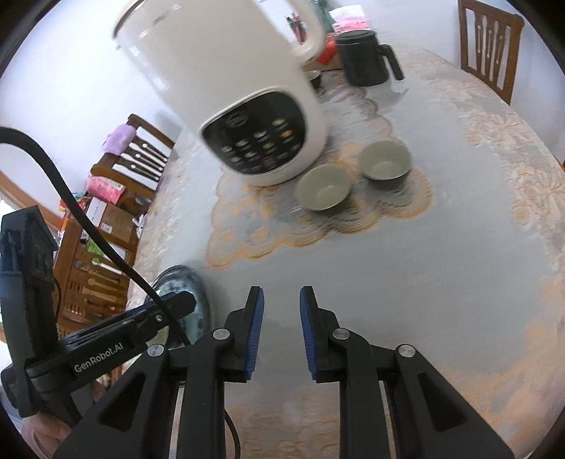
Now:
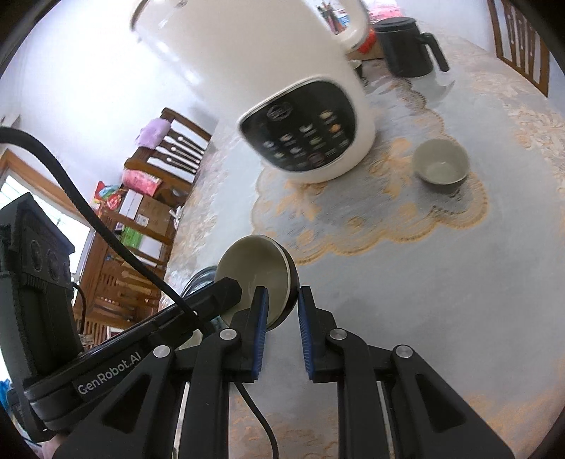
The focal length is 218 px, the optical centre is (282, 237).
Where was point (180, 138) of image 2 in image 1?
[144, 145]
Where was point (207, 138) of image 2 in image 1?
[170, 146]
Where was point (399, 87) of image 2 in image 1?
[354, 95]
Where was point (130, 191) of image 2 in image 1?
[94, 199]
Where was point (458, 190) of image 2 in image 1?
[403, 186]
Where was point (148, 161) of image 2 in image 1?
[113, 167]
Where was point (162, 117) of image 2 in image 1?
[129, 123]
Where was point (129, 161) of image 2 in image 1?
[95, 167]
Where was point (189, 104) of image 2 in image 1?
[155, 111]
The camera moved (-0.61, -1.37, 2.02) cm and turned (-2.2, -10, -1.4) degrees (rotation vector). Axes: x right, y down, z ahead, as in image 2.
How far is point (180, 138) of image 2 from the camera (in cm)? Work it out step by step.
In image 1: (144, 145)
Lens distortion: too large to triangulate
Estimated depth ≈ 91.5 cm
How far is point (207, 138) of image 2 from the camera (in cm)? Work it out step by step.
In image 1: (170, 146)
Lens distortion: too large to triangulate
Estimated depth ≈ 101.6 cm
